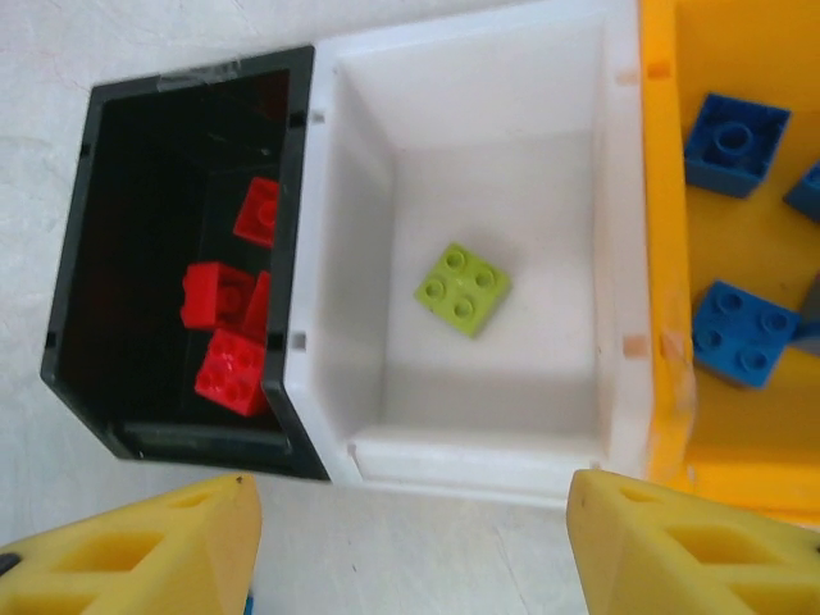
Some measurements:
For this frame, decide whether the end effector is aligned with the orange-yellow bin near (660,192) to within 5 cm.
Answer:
no
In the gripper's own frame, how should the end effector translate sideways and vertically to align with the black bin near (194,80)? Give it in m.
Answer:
0.096 m left / 0.066 m up
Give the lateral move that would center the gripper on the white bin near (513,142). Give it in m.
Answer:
0.052 m right
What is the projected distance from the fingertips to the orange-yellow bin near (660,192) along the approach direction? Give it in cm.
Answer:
8.7 cm
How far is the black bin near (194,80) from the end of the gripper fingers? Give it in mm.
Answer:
212 mm
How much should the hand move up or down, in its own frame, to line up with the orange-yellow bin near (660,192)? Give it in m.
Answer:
0.037 m up
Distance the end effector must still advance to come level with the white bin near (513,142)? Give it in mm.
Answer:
196 mm
